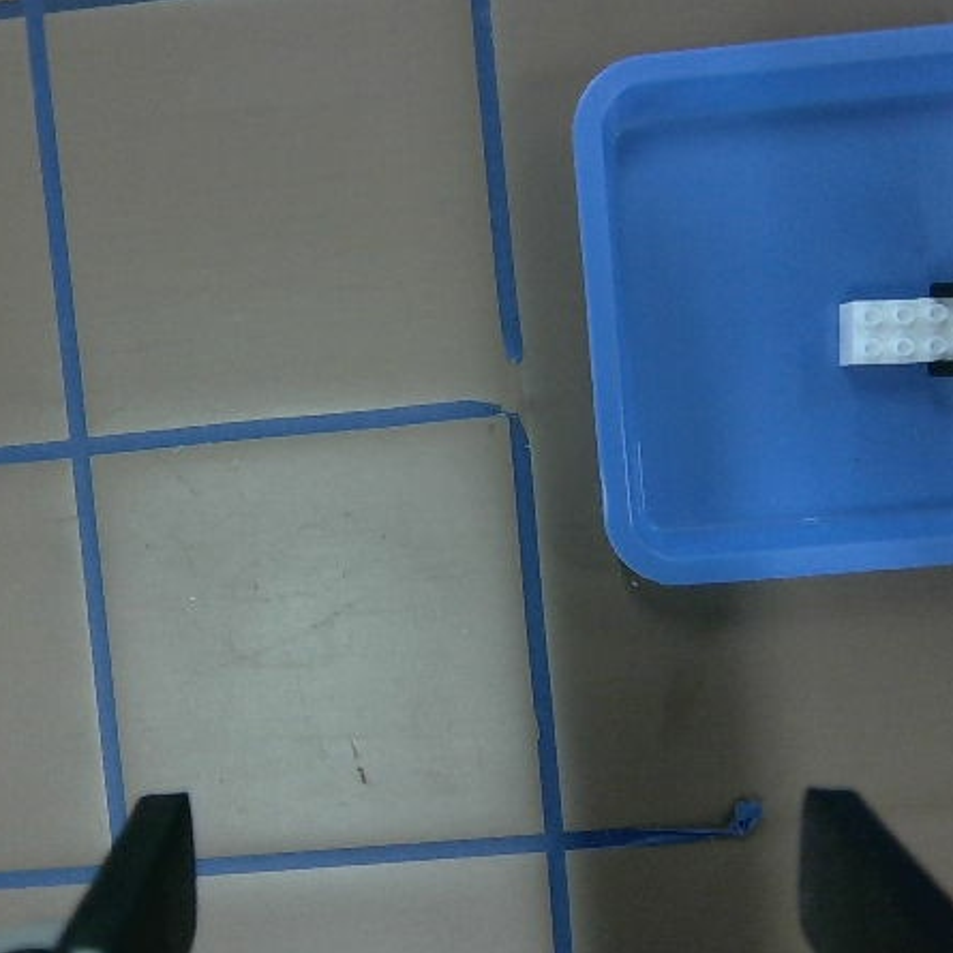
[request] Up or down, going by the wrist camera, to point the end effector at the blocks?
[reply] up
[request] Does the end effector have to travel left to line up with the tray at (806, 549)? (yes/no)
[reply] No.
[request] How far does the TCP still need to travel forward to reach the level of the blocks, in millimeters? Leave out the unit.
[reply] 354
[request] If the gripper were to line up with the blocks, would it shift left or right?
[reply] right
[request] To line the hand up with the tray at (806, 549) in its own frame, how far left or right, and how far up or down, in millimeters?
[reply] right: 176; down: 33
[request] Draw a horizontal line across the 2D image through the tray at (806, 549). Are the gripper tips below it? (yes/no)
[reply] Yes.
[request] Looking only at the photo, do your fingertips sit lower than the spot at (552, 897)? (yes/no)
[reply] No.
